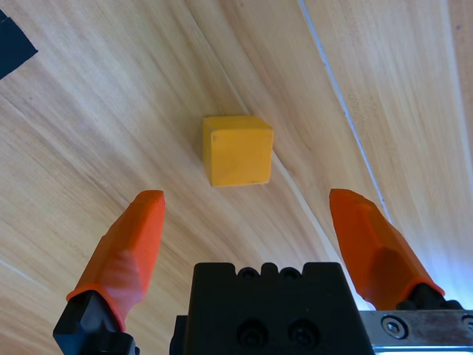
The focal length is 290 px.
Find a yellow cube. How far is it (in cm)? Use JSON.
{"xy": [236, 150], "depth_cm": 18.2}
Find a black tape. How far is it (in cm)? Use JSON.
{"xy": [11, 44], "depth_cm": 16.3}
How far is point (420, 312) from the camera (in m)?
0.081
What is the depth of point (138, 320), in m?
0.276
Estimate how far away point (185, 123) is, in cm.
20.7
